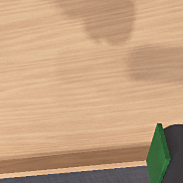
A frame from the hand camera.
**Question:** what is distance between the tray located at (53, 31) and the surface at (105, 43)
A rough figure will do.
**Answer:** 3 cm.

**Question:** The tray located at (53, 31) closer than 33 cm to the lens? Write 1 for yes and 0 for no.
**Answer:** 1

**Question:** Please tell me the depth of the surface at (68, 43) as seen from the camera. A rough figure will do.
**Answer:** 17 cm.

**Question:** Estimate the distance from the camera to the surface at (101, 55). A rough figure will do.
**Answer:** 18 cm.

**Question:** Quick sanity check: the surface at (43, 1) more than 40 cm out from the camera? Write 1 for yes and 0 for no.
**Answer:** 0

**Question:** Compared with the surface at (102, 159), is the surface at (105, 43) closer to the camera? Write 1 for yes and 0 for no.
**Answer:** 1

**Question:** So how far is the surface at (102, 159) from the surface at (68, 43)? A rough figure will do.
**Answer:** 9 cm.

